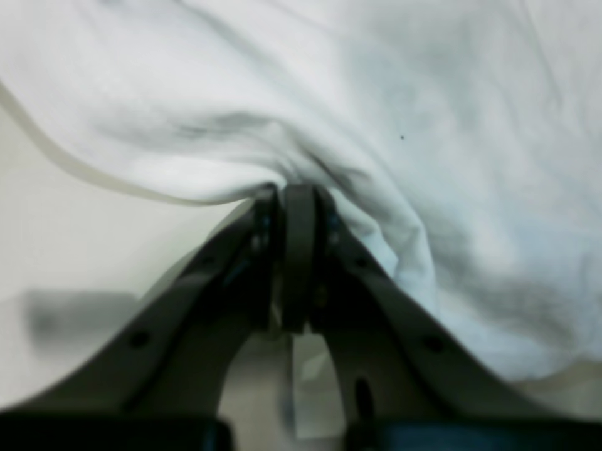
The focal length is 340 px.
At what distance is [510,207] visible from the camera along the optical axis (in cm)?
14.4

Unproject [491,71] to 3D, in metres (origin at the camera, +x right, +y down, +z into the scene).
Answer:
(0.079, -0.064, 0.142)

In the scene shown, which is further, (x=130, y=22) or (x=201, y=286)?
(x=130, y=22)

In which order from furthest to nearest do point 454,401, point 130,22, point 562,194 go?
point 562,194 → point 130,22 → point 454,401

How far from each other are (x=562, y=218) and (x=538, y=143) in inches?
1.33

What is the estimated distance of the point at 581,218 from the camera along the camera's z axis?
5.92 inches

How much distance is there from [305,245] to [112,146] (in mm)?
73

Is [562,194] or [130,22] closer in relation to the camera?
[130,22]

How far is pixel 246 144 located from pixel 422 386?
91mm

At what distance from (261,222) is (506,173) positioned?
11.0 centimetres

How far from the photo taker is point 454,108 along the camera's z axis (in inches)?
5.54

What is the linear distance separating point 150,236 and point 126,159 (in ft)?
0.100

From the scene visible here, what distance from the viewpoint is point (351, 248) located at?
91 millimetres

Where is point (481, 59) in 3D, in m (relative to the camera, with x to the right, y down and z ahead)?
(0.074, -0.068, 0.141)

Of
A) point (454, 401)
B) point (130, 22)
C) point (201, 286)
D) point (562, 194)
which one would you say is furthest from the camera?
point (562, 194)

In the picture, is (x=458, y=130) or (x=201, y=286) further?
(x=458, y=130)

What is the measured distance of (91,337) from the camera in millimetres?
127

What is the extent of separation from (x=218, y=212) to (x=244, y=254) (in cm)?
4.1

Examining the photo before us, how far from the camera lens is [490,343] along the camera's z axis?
13.9 cm

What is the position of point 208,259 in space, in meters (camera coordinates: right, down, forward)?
(-0.023, 0.009, 0.086)

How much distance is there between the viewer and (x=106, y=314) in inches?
5.03

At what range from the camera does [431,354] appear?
0.200ft

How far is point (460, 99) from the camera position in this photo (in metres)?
0.141
